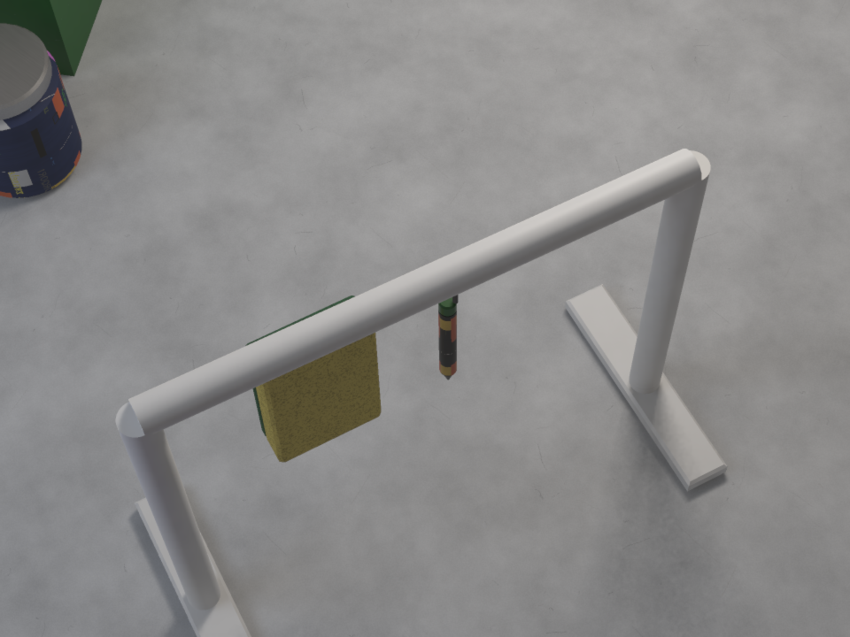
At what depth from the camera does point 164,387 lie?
79.5 cm

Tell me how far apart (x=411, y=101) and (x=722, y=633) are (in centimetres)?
46.7

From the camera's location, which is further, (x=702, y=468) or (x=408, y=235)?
(x=408, y=235)

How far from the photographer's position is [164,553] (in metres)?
1.02

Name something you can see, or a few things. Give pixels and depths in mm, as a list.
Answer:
- pen (447, 337): 885 mm

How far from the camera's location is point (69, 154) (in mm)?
1171

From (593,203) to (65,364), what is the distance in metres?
0.44

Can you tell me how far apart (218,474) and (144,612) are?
104 millimetres

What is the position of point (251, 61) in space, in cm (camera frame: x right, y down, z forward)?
(-13.5, -20.0, 124.3)

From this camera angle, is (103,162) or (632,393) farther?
(103,162)

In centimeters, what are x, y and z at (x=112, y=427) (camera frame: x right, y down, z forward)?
(-21.2, 7.4, 108.4)

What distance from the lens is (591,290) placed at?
1.12 m

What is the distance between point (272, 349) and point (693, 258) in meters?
0.44

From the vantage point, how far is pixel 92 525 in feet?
3.44

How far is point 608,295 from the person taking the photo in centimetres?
111.7

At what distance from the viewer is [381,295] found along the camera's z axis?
2.686 ft

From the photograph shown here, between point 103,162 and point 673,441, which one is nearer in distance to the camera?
point 673,441

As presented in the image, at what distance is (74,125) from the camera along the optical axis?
1174 mm
